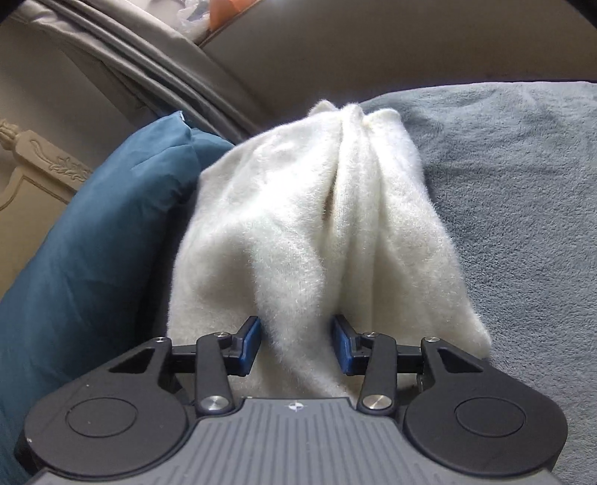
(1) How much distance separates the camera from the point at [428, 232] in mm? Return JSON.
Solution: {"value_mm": 121}
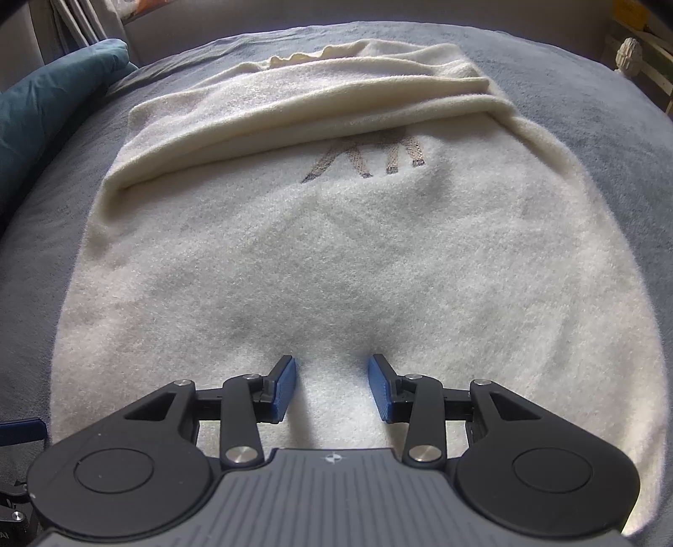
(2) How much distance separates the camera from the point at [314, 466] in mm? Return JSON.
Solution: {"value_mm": 59}
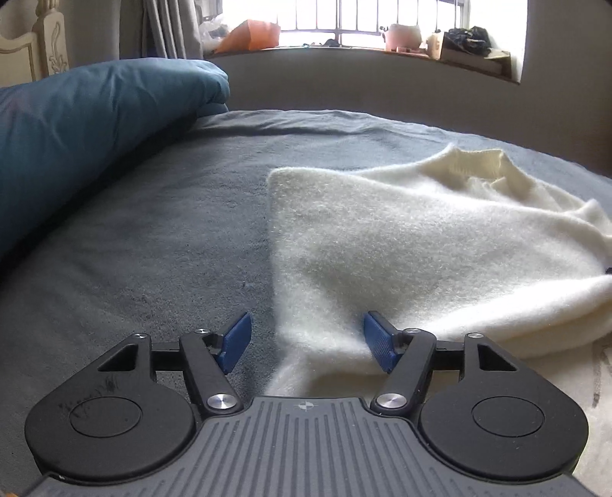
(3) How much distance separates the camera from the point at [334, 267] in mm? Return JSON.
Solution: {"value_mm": 168}
